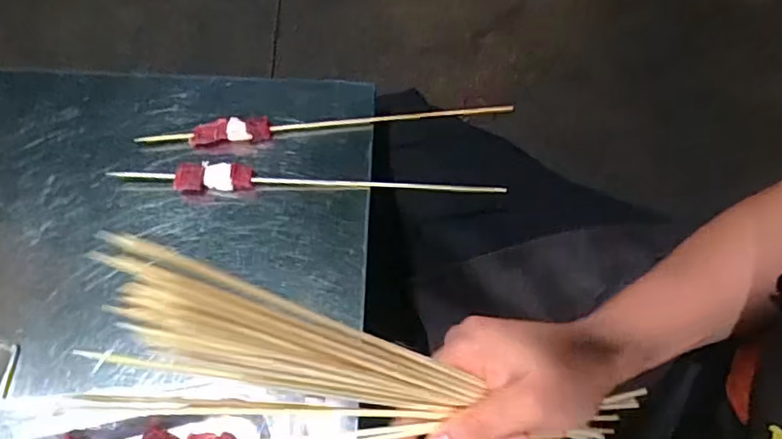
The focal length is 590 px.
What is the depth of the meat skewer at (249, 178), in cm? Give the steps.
Edge pixels: (107, 173), (507, 191)
Actual size ~ 30.1 cm
Apparent size = sqrt((507 - 107)**2 + (191 - 173)**2) = 400 px
Depth = focal length * actual size / apparent size = 590 * 30.1 / 400 = 44.4 cm
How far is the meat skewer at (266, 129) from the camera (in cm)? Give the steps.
Edge pixels: (134, 138), (514, 105)
Actual size ~ 30.3 cm
Apparent size = sqrt((514 - 134)**2 + (138 - 105)**2) = 381 px
Depth = focal length * actual size / apparent size = 590 * 30.3 / 381 = 46.9 cm
